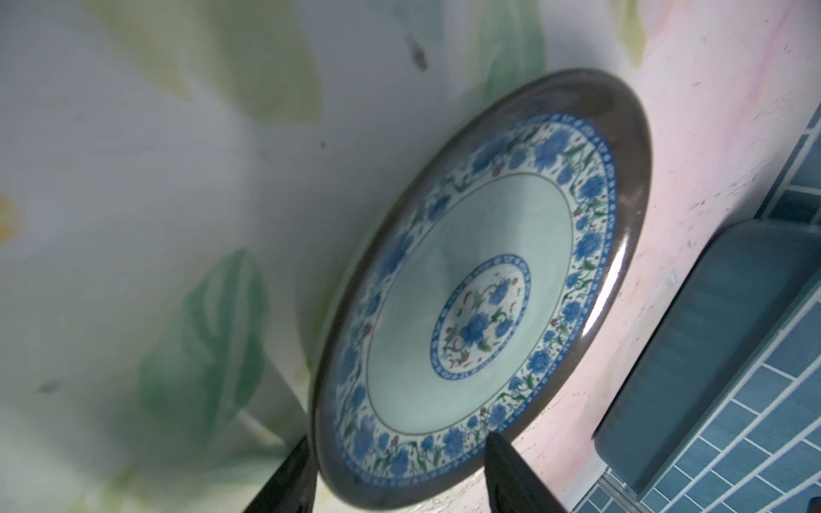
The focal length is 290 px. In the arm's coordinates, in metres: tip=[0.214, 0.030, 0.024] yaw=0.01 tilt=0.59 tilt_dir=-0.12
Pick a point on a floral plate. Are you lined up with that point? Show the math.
Floral plate: pixel (485, 276)
Where the gripper would land: (389, 408)
Error right in the image ~ 0.041 m
Error up in the image ~ 0.039 m
Image right, in the arm's axes = (cos(yaw), sin(yaw)) = (cos(0.01), sin(0.01)) = (1.000, 0.010)
Image up, in the arm's axes = (-sin(yaw), cos(yaw)) = (-0.010, 1.000)
Move = error right * image right + error up * image up = 0.041 * (1.000, 0.010) + 0.039 * (-0.010, 1.000) = (0.041, 0.039) m
New position = tip + move = (0.214, 0.030) + (0.041, 0.039) = (0.255, 0.069) m
Length of the move = sqrt(0.041**2 + 0.039**2) = 0.057 m
Lined up (within 0.02 m)? 0.057 >= 0.02, so no
